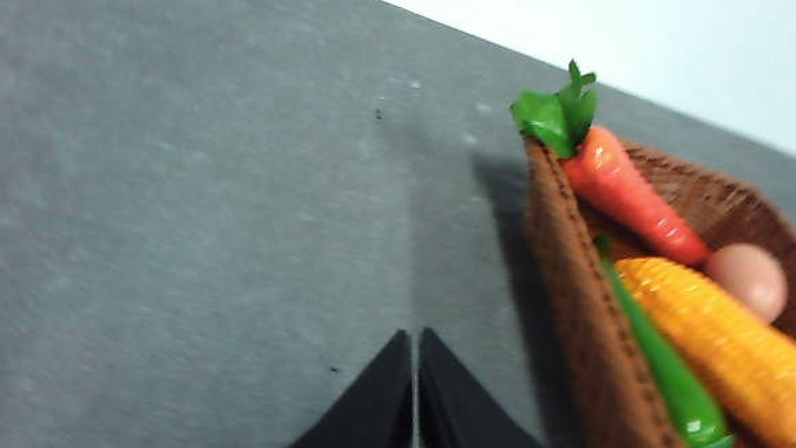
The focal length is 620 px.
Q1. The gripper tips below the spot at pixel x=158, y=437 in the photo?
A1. No

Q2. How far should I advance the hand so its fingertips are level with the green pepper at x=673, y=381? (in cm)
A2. Roughly 12.5 cm

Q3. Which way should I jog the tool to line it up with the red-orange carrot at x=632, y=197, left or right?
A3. Right

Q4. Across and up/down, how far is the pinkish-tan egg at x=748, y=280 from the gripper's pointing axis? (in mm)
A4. Right 196 mm, down 105 mm

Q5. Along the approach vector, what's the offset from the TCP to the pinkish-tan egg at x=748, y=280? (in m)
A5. Roughly 0.225 m

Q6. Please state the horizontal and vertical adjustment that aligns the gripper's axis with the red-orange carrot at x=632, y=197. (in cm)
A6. Right 13.5 cm, down 6.7 cm

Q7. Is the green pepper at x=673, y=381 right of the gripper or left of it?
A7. Right

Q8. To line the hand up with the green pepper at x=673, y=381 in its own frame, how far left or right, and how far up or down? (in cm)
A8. Right 11.3 cm, down 10.3 cm

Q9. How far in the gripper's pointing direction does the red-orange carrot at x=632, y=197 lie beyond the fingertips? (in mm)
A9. Roughly 262 mm

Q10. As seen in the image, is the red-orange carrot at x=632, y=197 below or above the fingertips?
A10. Above

